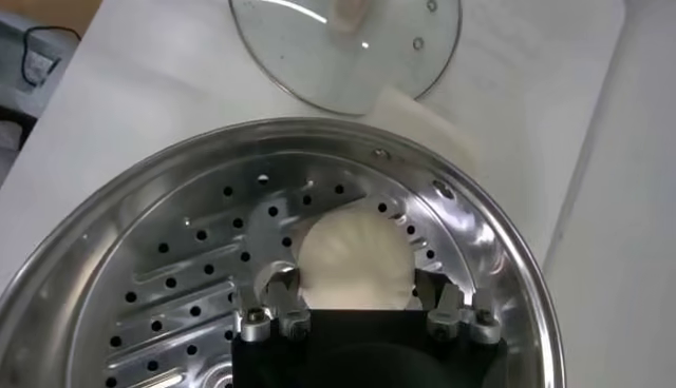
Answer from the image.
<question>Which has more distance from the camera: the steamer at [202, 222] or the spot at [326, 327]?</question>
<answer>steamer at [202, 222]</answer>
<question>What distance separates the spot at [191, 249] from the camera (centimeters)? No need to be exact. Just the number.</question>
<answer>23</answer>
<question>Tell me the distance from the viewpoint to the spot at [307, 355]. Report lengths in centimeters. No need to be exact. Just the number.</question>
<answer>13</answer>
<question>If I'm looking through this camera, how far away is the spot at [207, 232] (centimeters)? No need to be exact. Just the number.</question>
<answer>23</answer>
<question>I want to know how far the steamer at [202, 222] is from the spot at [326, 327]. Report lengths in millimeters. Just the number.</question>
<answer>121</answer>
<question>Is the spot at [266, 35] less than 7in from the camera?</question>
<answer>no</answer>
